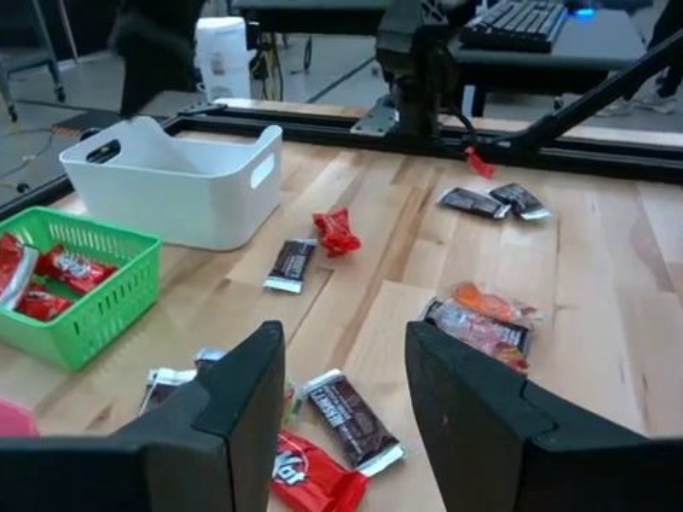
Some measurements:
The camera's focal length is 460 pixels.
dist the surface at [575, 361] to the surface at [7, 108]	436.5cm
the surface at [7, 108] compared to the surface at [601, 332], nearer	the surface at [601, 332]
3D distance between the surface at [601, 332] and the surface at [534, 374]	7.3cm
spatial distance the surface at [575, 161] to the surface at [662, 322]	27.3cm
